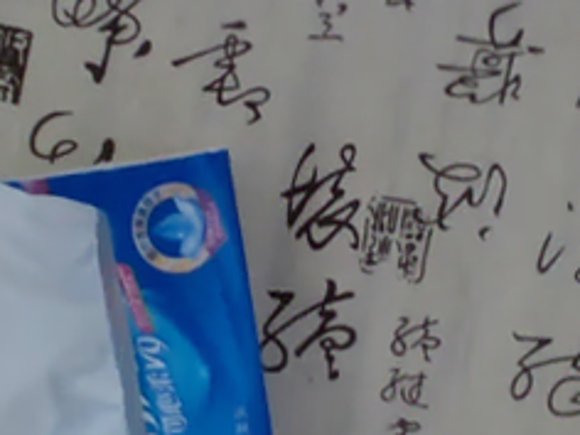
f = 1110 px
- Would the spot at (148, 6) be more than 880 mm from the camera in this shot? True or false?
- False.
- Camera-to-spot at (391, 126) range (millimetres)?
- 441 mm.
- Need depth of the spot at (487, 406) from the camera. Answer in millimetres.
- 446 mm.
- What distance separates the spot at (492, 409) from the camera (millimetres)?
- 447 mm.
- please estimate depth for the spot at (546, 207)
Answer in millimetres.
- 456 mm.
